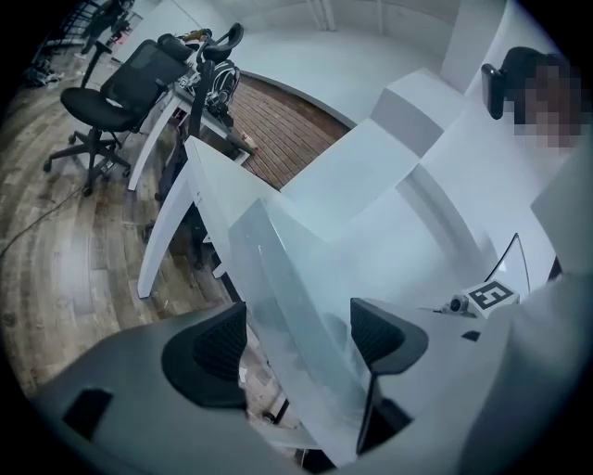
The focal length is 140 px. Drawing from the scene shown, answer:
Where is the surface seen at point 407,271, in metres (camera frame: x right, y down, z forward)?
(0.675, 0.226, 0.733)

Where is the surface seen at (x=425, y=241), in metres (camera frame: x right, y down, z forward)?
(0.792, 0.041, 0.699)

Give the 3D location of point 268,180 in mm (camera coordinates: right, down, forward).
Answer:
(-248, -446, 1086)

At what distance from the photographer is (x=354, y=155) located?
689 mm

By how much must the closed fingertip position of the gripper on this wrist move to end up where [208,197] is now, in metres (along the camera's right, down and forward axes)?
(-0.134, -0.106, 0.062)

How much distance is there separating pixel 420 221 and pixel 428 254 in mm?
218

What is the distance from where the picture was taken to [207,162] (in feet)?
0.666

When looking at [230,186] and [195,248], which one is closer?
[230,186]

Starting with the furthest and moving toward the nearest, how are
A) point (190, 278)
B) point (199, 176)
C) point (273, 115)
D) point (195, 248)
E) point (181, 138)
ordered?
point (273, 115), point (195, 248), point (190, 278), point (181, 138), point (199, 176)

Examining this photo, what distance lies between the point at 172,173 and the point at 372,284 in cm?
126.2

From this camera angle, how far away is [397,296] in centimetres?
74.3

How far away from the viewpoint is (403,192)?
752mm

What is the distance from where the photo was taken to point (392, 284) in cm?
76.0

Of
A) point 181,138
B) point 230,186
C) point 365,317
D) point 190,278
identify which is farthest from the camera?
point 190,278

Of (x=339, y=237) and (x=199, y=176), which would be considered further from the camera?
(x=339, y=237)

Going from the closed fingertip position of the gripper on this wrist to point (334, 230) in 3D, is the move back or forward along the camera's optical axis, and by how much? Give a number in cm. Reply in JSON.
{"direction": "forward", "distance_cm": 60.3}

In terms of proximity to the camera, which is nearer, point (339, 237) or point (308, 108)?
point (339, 237)

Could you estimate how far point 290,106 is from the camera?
1056mm

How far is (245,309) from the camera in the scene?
77 millimetres

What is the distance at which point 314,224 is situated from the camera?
0.748 m

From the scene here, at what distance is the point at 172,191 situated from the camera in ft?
0.827

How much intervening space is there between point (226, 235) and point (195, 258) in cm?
89.7

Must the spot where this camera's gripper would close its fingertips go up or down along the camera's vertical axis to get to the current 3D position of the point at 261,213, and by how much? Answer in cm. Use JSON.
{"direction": "up", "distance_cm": 7.2}

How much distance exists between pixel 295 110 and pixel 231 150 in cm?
70.4

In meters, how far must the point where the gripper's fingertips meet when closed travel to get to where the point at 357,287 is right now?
0.855

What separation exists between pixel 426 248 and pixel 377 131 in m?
0.769

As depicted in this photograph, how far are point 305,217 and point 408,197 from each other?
2.210 ft
